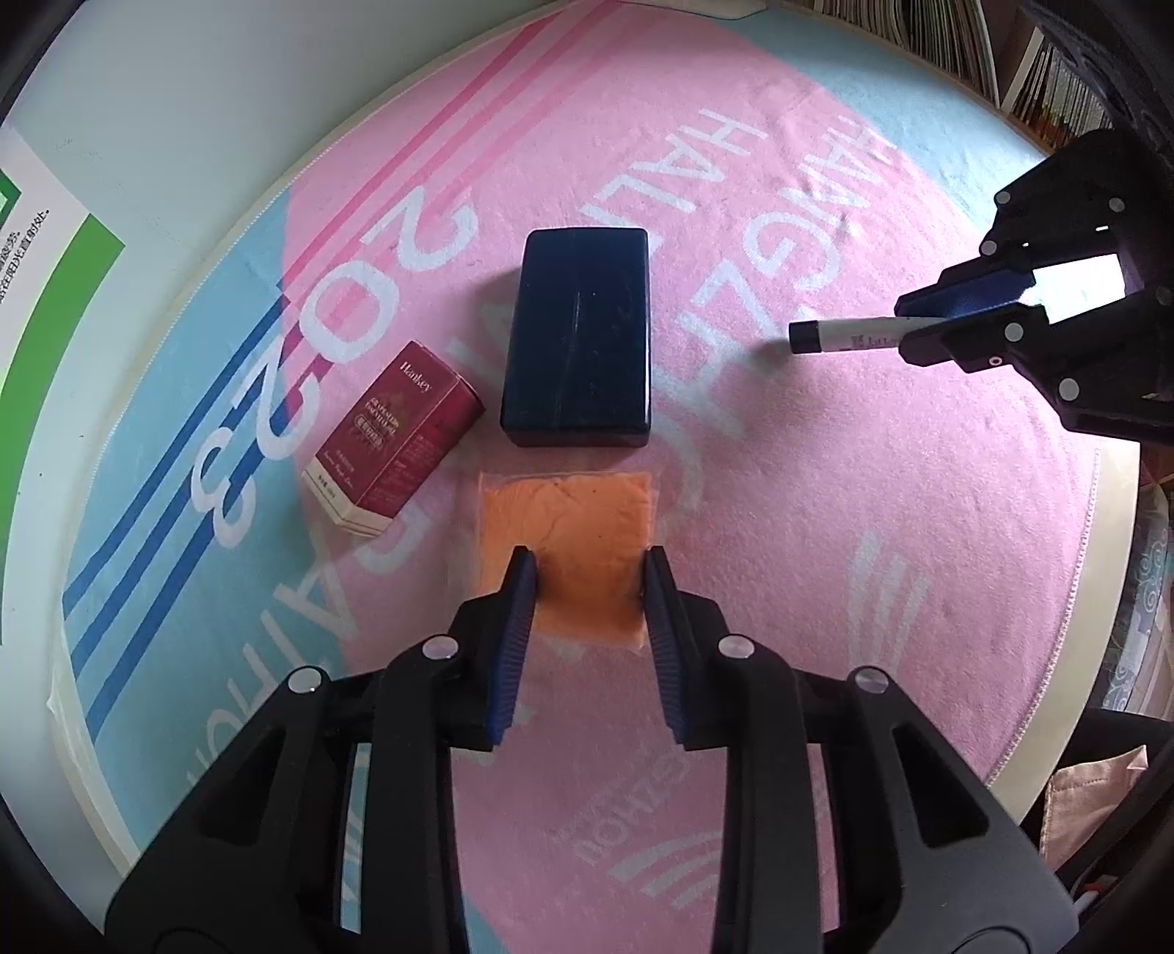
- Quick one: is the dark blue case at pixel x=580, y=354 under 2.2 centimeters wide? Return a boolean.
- false
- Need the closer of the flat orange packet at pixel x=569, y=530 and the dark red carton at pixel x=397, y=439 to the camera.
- The flat orange packet is nearer the lens.
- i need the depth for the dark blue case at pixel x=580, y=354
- Close to 0.152 meters.
